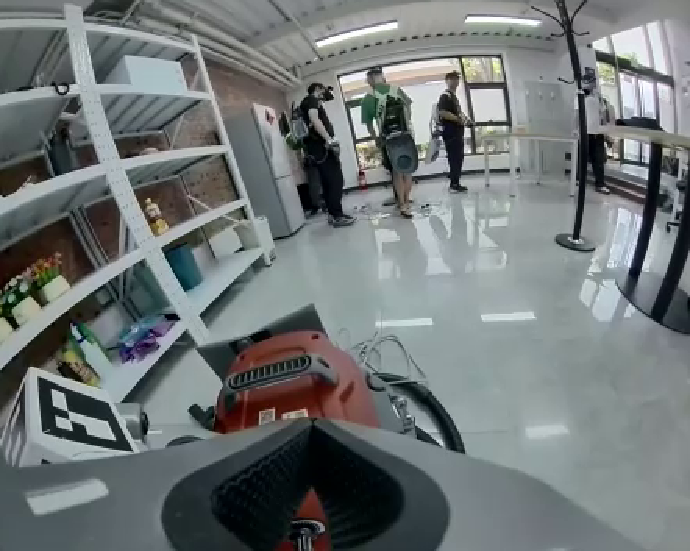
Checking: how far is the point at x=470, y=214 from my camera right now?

roughly 2205 millimeters

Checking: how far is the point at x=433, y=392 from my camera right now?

roughly 647 millimeters

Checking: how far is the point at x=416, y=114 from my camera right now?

roughly 4532 millimeters

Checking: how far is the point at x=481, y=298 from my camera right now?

roughly 1022 millimeters

